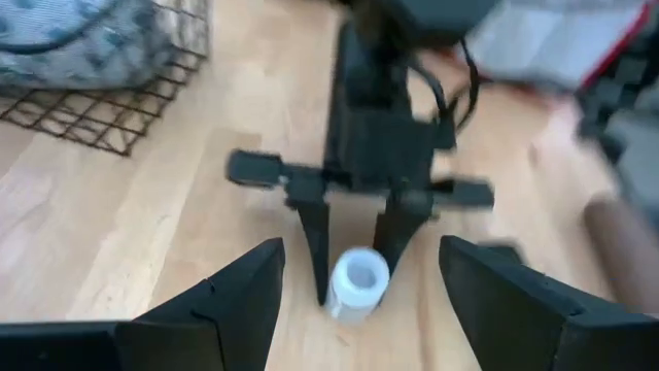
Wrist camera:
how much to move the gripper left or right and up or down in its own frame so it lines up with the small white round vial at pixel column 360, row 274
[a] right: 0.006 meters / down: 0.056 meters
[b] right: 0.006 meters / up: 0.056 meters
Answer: [a] right: 0.006 meters / down: 0.056 meters
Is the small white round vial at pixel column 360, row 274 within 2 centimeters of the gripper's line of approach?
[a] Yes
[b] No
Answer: [b] No
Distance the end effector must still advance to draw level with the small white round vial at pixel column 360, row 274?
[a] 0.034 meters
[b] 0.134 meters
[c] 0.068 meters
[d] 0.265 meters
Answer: [c] 0.068 meters
